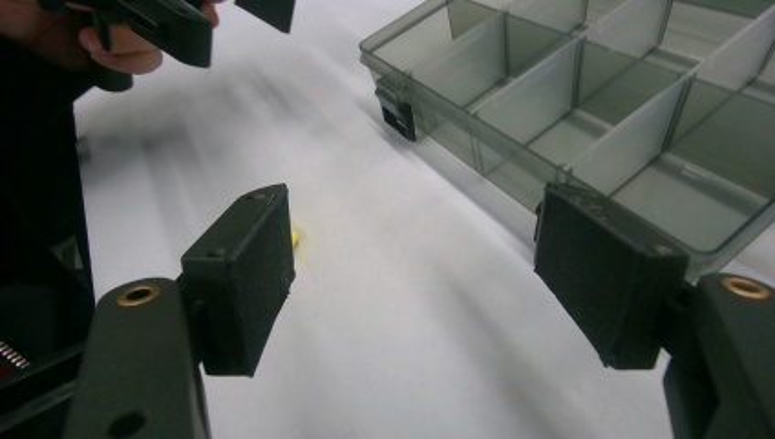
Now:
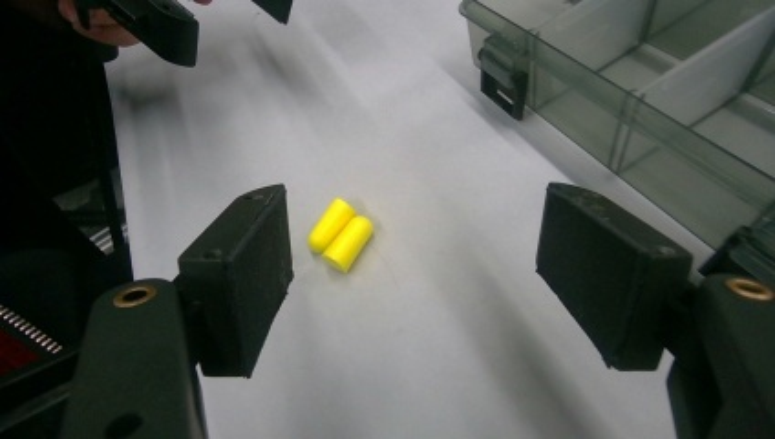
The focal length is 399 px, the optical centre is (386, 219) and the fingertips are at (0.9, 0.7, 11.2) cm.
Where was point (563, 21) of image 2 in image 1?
[432, 63]
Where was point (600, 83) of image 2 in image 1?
[449, 105]
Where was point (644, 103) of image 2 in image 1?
[476, 118]
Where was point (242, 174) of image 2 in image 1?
[196, 202]
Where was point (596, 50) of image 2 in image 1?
[469, 83]
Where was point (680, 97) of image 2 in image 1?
[508, 113]
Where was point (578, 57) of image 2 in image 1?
[440, 89]
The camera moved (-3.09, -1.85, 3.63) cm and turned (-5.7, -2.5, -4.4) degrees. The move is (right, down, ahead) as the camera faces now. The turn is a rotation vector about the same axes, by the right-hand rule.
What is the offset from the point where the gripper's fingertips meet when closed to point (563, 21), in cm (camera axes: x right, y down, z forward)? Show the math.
In image 1: (432, 63)
Lens distortion: small
Corrected for the turn = (432, 63) rotated by (5.7, 2.5, 4.4) degrees = (466, 19)
Parallax in x = 466 - 563 = -97 px
Pixels from centre = 466 - 386 = 80 px
Depth = (focal length * move right - pixels from centre * move ahead) / parallax = (399 * (-3.09) - 80 * 3.63) / (-97) = (-1232.91 - 290.4) / (-97) = -1523.31 / (-97) = 15.7 cm
Right of the camera = (x - centre x) * depth / focal length = (563 - 386) * 15.7 / 399 = 7.0 cm
Down from the camera = (y - centre y) * depth / focal length = (21 - 219) * 15.7 / 399 = -7.8 cm
From the fingertips = (right, down, depth) - fingertips = (7.0, -7.8, 15.7) - (0.9, 0.7, 11.2) = (6.1, -8.5, 4.5) cm
Between the fingers? no
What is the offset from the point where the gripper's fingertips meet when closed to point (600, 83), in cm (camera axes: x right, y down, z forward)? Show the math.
In image 1: (449, 105)
Lens distortion: small
Corrected for the turn = (449, 105) rotated by (5.7, 2.5, 4.4) degrees = (480, 66)
Parallax in x = 480 - 600 = -120 px
Pixels from centre = 480 - 386 = 94 px
Depth = (focal length * move right - pixels from centre * move ahead) / parallax = (399 * (-3.09) - 94 * 3.63) / (-120) = (-1232.91 - 341.22) / (-120) = -1574.13 / (-120) = 13.1 cm
Right of the camera = (x - centre x) * depth / focal length = (600 - 386) * 13.1 / 399 = 7.0 cm
Down from the camera = (y - centre y) * depth / focal length = (83 - 219) * 13.1 / 399 = -4.5 cm
From the fingertips = (right, down, depth) - fingertips = (7.0, -4.5, 13.1) - (0.9, 0.7, 11.2) = (6.1, -5.2, 1.9) cm
Between the fingers? no
